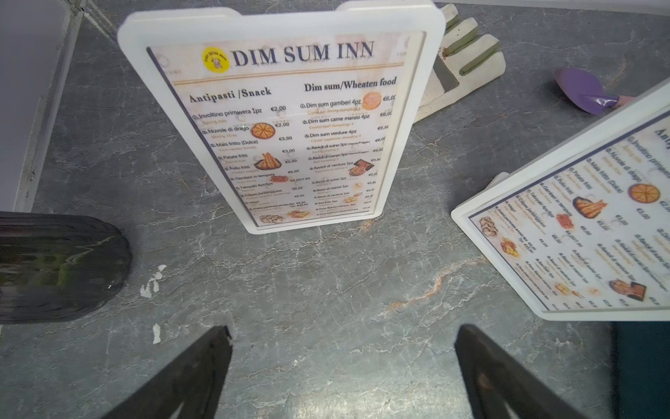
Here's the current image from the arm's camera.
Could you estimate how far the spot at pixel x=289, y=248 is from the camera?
29.9 centimeters
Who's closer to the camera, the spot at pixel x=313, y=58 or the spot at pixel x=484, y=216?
the spot at pixel x=313, y=58
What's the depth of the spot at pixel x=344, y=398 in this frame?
26.5 centimeters
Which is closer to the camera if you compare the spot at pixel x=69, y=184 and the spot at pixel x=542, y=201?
the spot at pixel x=542, y=201
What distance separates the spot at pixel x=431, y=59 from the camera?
14.4 centimeters
